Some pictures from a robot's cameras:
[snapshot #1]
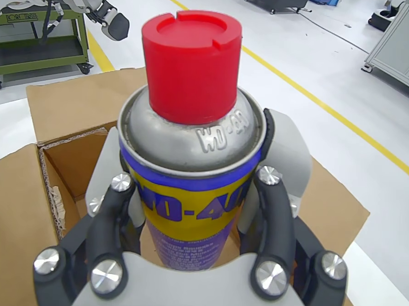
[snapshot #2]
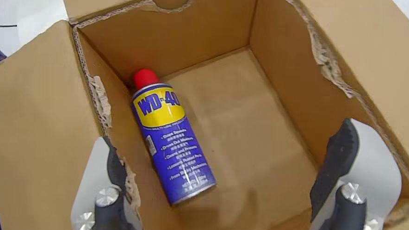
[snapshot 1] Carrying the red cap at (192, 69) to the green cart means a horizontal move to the left in the frame.
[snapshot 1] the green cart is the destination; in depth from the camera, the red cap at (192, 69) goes farther
